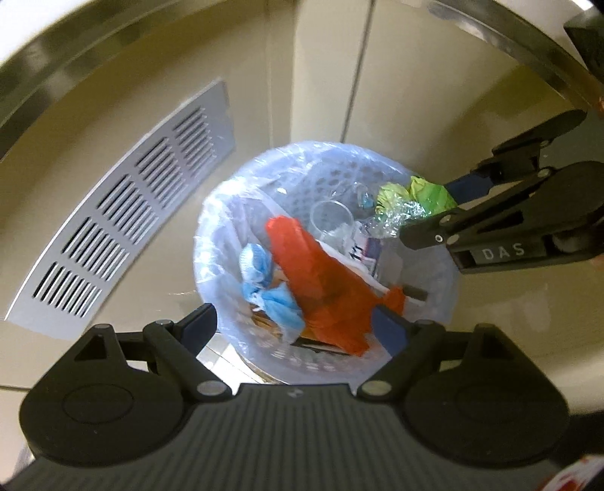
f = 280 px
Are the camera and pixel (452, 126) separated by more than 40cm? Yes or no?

no

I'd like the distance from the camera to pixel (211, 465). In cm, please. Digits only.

4

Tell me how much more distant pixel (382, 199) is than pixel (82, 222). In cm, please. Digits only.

5

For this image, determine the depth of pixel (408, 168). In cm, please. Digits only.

29

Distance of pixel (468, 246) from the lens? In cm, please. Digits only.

11

